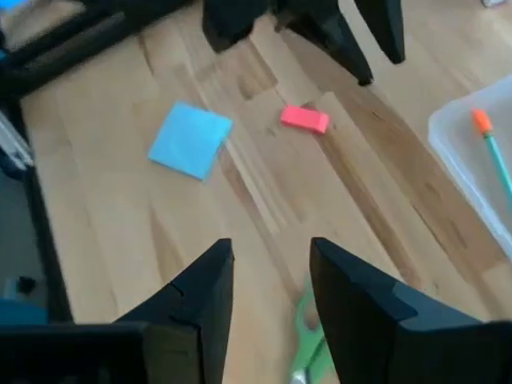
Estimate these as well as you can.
Q1. Work out how far left or right the scissors at (312, 364) is from the claw.
A1. 4.9 centimetres to the right

Q2. Work out how far left or right the teal pencil at (479, 115) is from the claw.
A2. 21.5 centimetres to the right

Q3. Vertical misalignment, gripper frame, to the scissors at (312, 364): how much and which way?
A3. 18.7 centimetres down

Q4. Gripper-frame vertical error to the teal pencil at (479, 115)?
A4. 1.0 centimetres up

Q5. How much approach distance remains between the fingertips and the scissors at (312, 364)?
A5. 13.3 centimetres

Q6. Along the approach vector, what's the offset from the TCP to the teal pencil at (479, 115)?
A6. 24.0 centimetres

